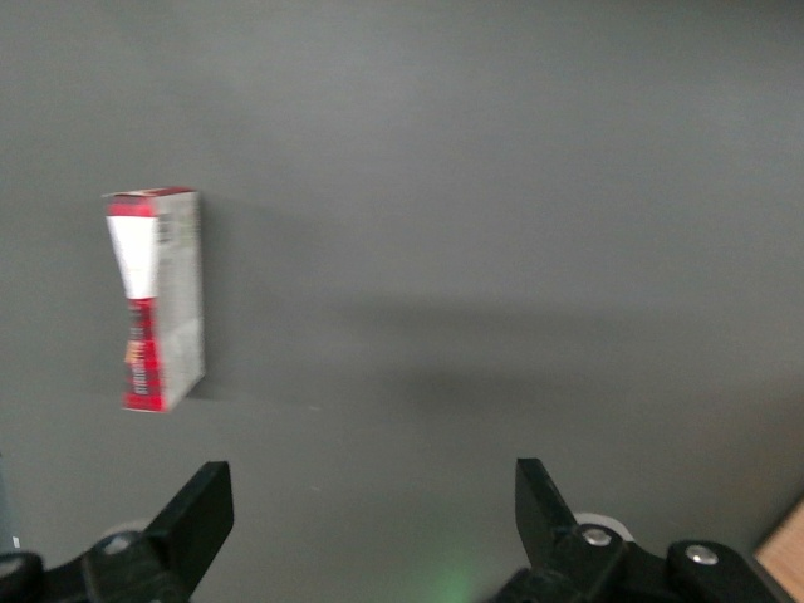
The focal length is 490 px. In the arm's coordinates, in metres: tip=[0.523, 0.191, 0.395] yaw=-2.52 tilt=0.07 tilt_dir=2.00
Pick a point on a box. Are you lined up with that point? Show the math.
Box: pixel (156, 298)
Where the gripper would land: (397, 272)
Error right in the image ≈ -0.226 m
Error up in the image ≈ -0.008 m
Image right, in the arm's axes = (cos(yaw), sin(yaw)) = (cos(-2.52), sin(-2.52)) = (-0.813, -0.582)
Image up, in the arm's axes = (-sin(yaw), cos(yaw)) = (0.582, -0.813)
Move = error right * image right + error up * image up = -0.226 * (-0.813, -0.582) + (-0.008) * (0.582, -0.813) = (0.179, 0.138) m
Goal = tip + move = (0.523, 0.191) + (0.179, 0.138) = (0.702, 0.329) m
Length of the move = sqrt(0.179^2 + 0.138^2) = 0.226 m
Lined up (within 0.02 m)? 0.226 >= 0.02, so no
